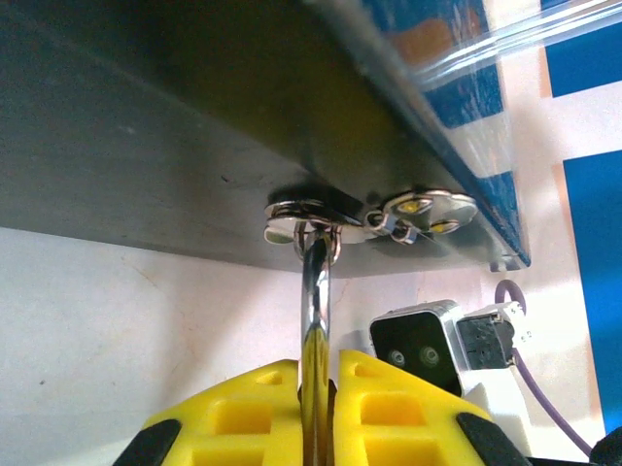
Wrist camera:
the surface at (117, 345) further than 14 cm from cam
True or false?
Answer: False.
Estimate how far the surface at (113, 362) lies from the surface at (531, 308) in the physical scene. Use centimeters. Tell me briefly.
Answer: I'd say 62.6 cm.
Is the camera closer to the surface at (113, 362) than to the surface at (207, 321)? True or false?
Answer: True.
